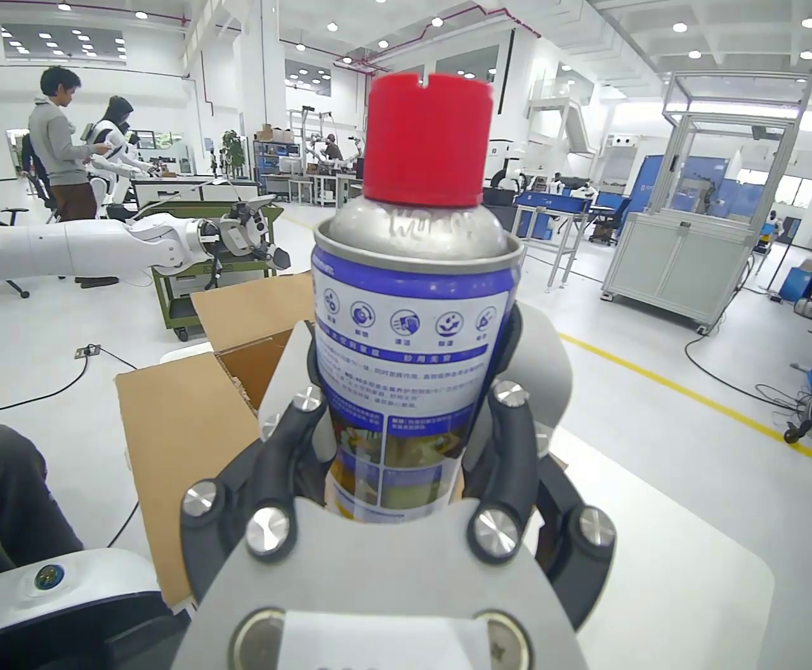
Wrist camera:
Estimate the camera's range to the red cap. [mm] Answer: That's 70 millimetres.
How wide does the red cap measure in mm? Answer: 31 millimetres, roughly.
Need depth of the spray can from the camera. [mm] Answer: Somewhere near 70 millimetres.
